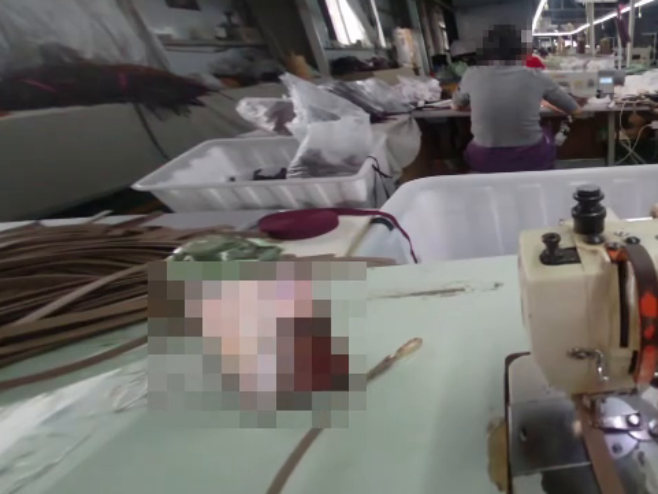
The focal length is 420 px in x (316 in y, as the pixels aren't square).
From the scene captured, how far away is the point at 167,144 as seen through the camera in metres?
3.74

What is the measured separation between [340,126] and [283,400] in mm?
1507

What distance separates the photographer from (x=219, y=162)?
1990 millimetres

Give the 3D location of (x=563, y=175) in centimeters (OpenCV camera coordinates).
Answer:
(57.8, -24.7, 104.4)

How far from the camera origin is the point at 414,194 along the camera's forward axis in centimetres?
115.4

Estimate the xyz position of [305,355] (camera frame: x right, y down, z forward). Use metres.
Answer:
(-0.012, 0.112, 0.412)

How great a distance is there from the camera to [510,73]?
1462mm

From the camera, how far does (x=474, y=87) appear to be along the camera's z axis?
64.01 inches

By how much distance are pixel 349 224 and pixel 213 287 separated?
59.3cm

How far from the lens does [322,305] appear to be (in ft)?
1.34

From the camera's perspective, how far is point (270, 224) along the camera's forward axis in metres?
1.00

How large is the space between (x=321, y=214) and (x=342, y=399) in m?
0.64

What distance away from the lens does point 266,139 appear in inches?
80.04

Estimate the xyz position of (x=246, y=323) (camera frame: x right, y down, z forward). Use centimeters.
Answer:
(-5.0, 7.1, 39.6)

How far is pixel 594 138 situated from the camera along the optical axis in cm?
210.4
